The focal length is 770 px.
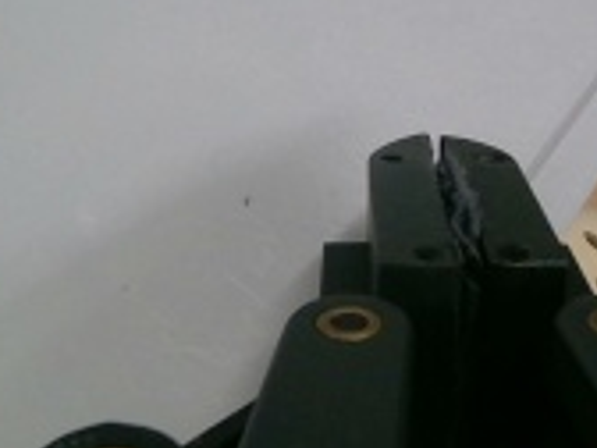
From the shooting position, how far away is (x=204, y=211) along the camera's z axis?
10.7 cm

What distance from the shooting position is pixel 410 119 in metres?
0.123

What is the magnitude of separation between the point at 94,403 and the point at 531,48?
95 millimetres

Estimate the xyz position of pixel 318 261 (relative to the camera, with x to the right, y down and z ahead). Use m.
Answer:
(0.003, 0.005, 0.108)

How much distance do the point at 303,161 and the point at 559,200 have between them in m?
0.041

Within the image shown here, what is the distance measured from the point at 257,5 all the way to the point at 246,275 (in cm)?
4.5

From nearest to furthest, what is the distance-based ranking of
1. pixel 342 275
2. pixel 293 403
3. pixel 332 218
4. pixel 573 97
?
pixel 293 403 < pixel 342 275 < pixel 332 218 < pixel 573 97

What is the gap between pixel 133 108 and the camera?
0.359ft

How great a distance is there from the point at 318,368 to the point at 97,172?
0.051 m

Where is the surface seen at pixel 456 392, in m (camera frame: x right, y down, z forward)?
(0.016, 0.017, 0.079)

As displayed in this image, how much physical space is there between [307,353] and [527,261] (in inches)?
0.96

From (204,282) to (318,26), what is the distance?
0.156 ft

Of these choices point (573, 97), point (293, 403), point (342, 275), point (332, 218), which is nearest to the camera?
point (293, 403)

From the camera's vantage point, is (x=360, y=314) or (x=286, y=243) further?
(x=286, y=243)

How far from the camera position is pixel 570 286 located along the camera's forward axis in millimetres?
77

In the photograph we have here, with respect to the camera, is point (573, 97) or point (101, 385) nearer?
point (101, 385)

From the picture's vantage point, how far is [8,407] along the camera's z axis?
0.090 metres

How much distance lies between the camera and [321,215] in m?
0.112

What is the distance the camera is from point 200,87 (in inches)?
4.48

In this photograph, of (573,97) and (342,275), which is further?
(573,97)

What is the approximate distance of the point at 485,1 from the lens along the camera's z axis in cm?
13.7

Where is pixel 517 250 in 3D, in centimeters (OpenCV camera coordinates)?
(2.3, 0.3, 7.8)

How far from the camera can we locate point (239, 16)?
12.1 centimetres
